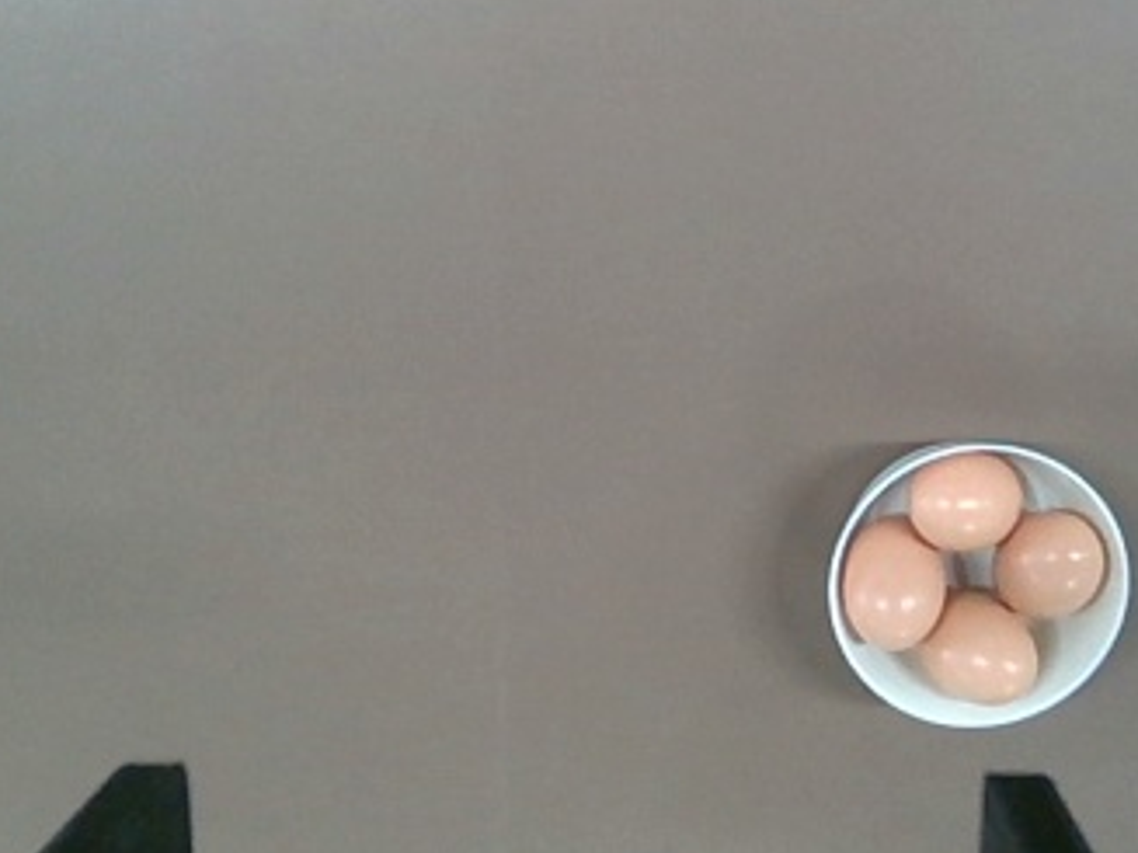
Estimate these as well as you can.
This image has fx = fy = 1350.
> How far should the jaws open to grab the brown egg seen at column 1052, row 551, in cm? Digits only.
4.2
